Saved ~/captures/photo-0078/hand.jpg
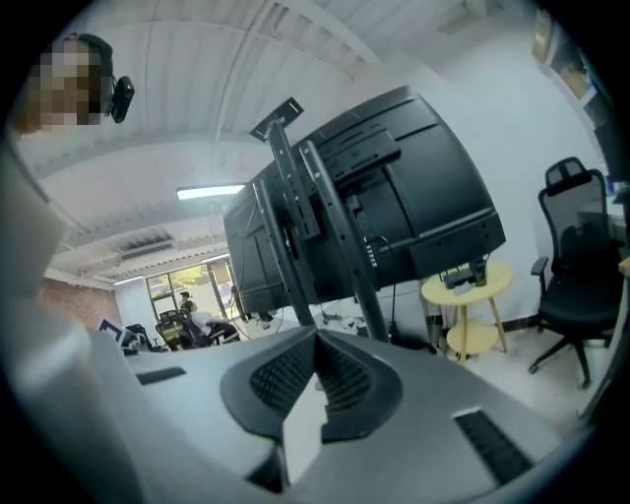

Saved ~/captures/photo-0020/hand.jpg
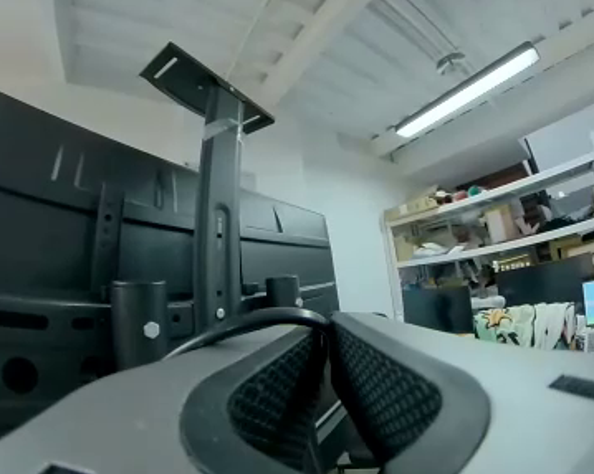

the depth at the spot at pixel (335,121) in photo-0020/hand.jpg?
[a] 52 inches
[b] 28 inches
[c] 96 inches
c

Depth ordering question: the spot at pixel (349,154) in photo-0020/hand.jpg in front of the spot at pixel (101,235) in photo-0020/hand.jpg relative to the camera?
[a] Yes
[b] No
b

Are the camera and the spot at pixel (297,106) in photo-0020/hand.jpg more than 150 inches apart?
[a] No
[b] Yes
a

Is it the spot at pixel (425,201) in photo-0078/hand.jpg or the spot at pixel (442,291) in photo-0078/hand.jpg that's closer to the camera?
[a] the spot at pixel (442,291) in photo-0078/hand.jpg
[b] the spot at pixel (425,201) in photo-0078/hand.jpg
b

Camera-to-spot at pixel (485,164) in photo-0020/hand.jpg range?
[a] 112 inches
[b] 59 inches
a

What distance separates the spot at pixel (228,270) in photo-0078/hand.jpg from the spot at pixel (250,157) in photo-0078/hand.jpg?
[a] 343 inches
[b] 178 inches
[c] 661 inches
b

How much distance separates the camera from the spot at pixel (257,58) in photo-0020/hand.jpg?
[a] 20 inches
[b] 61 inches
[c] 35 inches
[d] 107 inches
b

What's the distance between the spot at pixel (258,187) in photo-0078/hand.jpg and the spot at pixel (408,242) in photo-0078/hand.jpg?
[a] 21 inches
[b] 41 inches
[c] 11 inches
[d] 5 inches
a

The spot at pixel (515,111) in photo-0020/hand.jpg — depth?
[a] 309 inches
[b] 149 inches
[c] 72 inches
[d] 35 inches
c

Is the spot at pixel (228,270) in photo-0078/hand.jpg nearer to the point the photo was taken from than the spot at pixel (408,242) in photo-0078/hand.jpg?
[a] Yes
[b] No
b

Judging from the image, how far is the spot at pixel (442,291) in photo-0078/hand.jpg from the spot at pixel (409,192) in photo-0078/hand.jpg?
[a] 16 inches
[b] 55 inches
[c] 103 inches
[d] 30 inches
d

